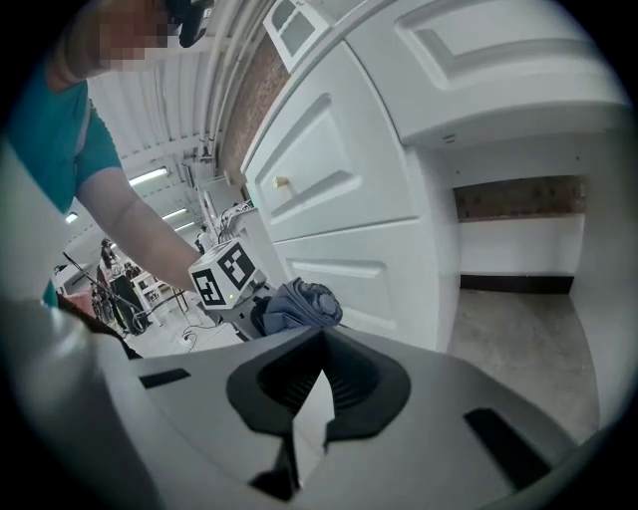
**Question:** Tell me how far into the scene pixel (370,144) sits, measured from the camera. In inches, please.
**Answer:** I'd estimate 4.8 inches.

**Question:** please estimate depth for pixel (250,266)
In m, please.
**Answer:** That's 0.209 metres.

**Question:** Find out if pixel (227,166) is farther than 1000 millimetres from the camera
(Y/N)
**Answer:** Y

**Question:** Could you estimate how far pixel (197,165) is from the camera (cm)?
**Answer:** Approximately 243.8 centimetres.

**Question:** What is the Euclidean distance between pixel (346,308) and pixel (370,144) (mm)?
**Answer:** 260 millimetres or so.

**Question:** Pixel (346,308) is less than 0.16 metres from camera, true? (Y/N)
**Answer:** N

